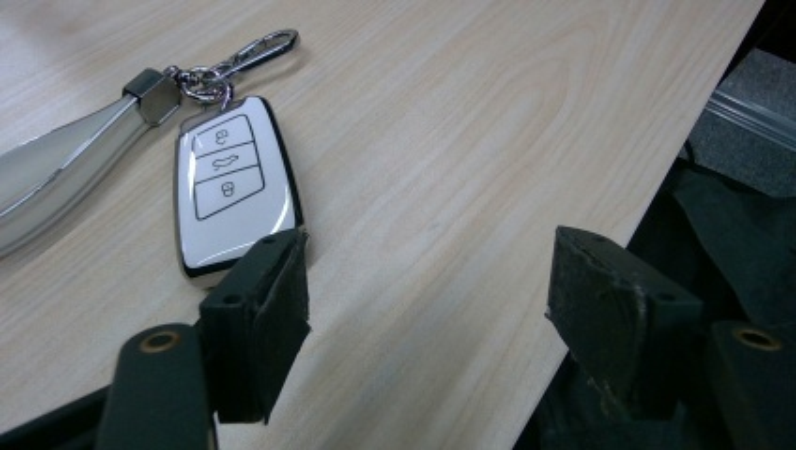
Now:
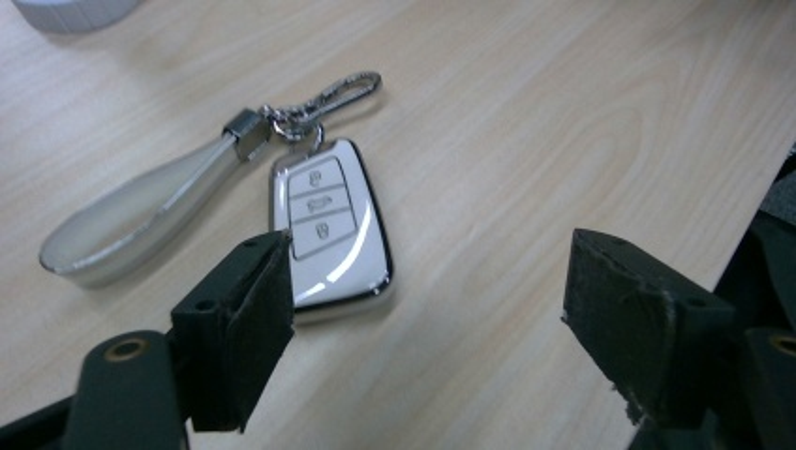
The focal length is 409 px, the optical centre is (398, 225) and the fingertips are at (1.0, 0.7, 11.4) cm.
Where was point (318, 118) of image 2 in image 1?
[229, 77]
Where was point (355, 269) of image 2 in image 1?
[262, 227]
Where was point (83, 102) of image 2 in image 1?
out of view
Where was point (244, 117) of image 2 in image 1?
[147, 77]
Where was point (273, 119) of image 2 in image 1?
[181, 79]
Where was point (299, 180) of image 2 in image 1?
[204, 139]
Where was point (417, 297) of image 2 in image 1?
[336, 252]
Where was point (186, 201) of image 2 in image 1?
[84, 166]
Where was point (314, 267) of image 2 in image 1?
[218, 226]
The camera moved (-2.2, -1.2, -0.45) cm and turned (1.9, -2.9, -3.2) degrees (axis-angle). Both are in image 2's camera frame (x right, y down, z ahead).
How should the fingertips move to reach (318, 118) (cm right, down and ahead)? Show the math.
Match in image 1: (229, 77)
Lens distortion: small
Corrected for the turn = (229, 77) rotated by (-1.9, 2.9, 3.2) degrees = (262, 86)
Shift in x = 262 - 318 = -56 px
Pixels from centre = 262 - 398 = -136 px
Depth = (focal length × move right - pixels from centre × move ahead) / shift = (409 × (-2.2) - (-136) × (-0.45)) / (-56) = (-899.8 - 61.2) / (-56) = -961 / (-56) = 17.2 cm
Right of the camera = (x - centre x) × depth / focal length = (318 - 398) × 17.2 / 409 = -3.4 cm
Down from the camera = (y - centre y) × depth / focal length = (118 - 225) × 17.2 / 409 = -4.5 cm
Offset = (right, down, depth) - fingertips = (-3.4, -4.5, 17.2) - (1.0, 0.7, 11.4) = (-4.4, -5.2, 5.8) cm
Would the fingertips close on that exact spot? no
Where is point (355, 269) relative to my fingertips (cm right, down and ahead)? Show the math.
Match in image 1: (262, 227)
Lens distortion: small
Corrected for the turn = (262, 227) rotated by (-1.9, 2.9, 3.2) degrees = (284, 234)
Shift in x = 284 - 355 = -71 px
Pixels from centre = 284 - 398 = -114 px
Depth = (focal length × move right - pixels from centre × move ahead) / shift = (409 × (-2.2) - (-114) × (-0.45)) / (-71) = (-899.8 - 51.3) / (-71) = -951.1 / (-71) = 13.4 cm
Right of the camera = (x - centre x) × depth / focal length = (355 - 398) × 13.4 / 409 = -1.4 cm
Down from the camera = (y - centre y) × depth / focal length = (269 - 225) × 13.4 / 409 = 1.4 cm
Offset = (right, down, depth) - fingertips = (-1.4, 1.4, 13.4) - (1.0, 0.7, 11.4) = (-2.4, 0.7, 2.0) cm
Would the fingertips close on that exact spot? no
